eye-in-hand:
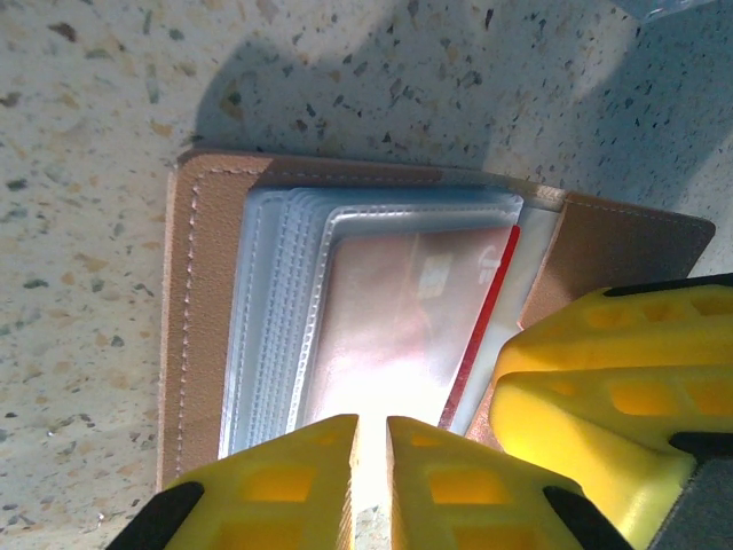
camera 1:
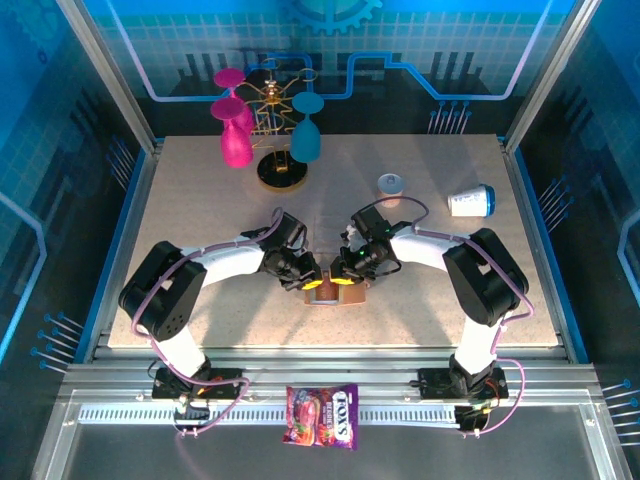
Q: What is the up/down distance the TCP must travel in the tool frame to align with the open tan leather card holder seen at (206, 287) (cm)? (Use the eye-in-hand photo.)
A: 3.5 cm up.
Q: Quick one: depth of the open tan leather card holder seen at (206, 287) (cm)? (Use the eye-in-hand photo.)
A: 8.0 cm.
